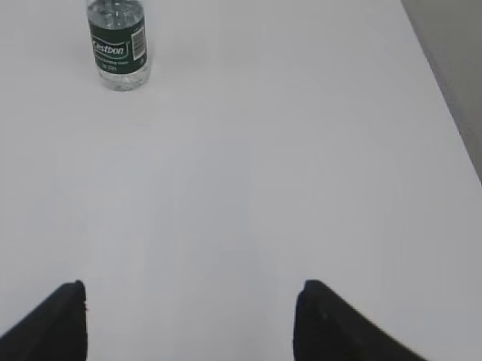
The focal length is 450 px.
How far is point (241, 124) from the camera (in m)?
0.478
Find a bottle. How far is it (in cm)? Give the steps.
Position in the image: (115, 20)
Endpoints: (93, 46), (145, 41)
Size in pixels = √((145 - 93)² + (46 - 41)²) = 52 px
True size ≈ 5.4 cm
Depth = focal length · true size / size in pixels = 450 · 5.4 / 52 = 46.7 cm
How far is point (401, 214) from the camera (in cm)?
41.1
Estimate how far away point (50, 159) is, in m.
0.444
